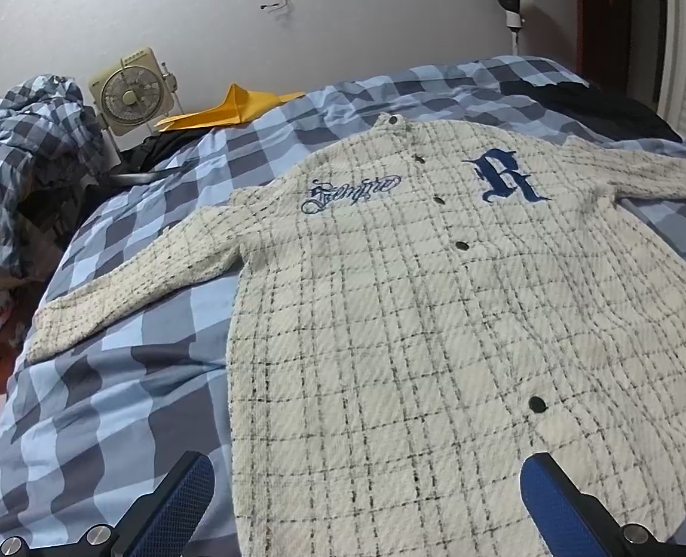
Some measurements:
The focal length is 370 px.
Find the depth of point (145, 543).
roughly 0.059 metres
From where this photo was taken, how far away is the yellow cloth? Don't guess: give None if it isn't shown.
roughly 0.897 metres
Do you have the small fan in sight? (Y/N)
Y
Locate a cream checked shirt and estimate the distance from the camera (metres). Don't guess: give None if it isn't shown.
(410, 315), 0.341 metres
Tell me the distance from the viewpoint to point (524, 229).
roughly 0.406 metres
